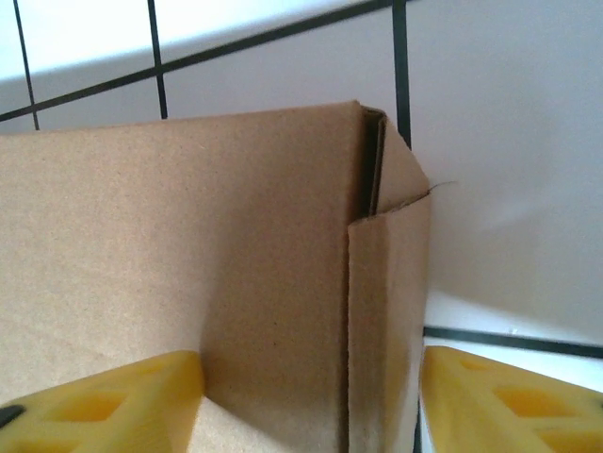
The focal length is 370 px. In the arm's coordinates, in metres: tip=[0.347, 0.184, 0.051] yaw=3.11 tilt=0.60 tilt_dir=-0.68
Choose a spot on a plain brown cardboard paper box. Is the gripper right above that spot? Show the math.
Plain brown cardboard paper box: at (222, 238)
Where the gripper would land: (309, 368)
Gap right in the image ≈ -0.017 m
Gap up in the image ≈ 0.032 m
Image right, in the arm's axes = (cos(yaw), sin(yaw)) = (cos(3.11), sin(3.11)) = (-1.000, 0.032)
Image up, in the arm's axes = (-sin(yaw), cos(yaw)) = (-0.032, -1.000)
Move = gap right × image right + gap up × image up = -0.017 × (-1.000, 0.032) + 0.032 × (-0.032, -1.000) = (0.016, -0.033) m
Goal = tip + move = (0.347, 0.184) + (0.016, -0.033) = (0.363, 0.151) m
Distance to move = √(0.016² + (-0.033)²) = 0.037 m
Lined up (within 0.02 m)? 0.037 ≥ 0.02, so no
